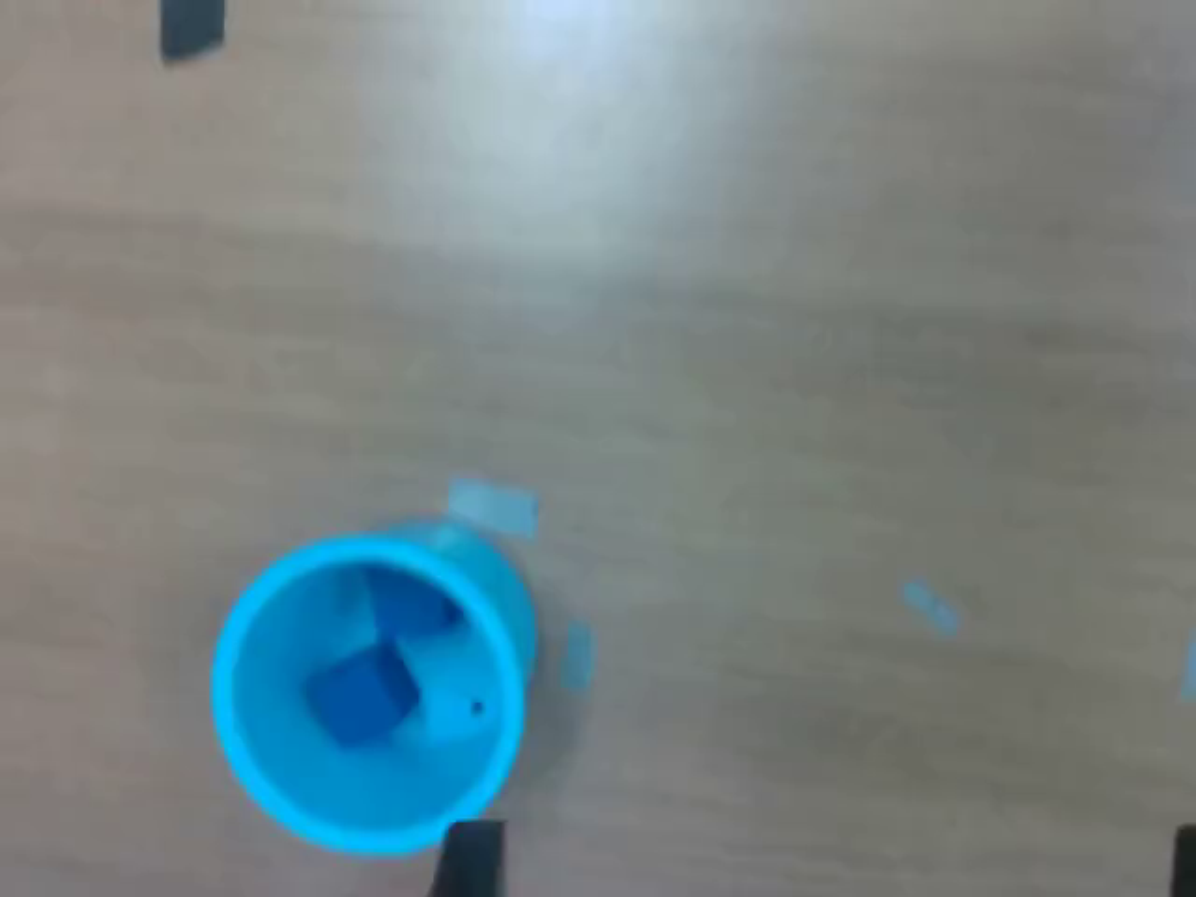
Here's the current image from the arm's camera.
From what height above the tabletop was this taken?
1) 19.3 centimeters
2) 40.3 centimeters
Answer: 2
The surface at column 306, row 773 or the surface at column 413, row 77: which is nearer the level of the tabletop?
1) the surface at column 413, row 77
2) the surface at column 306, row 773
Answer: 1
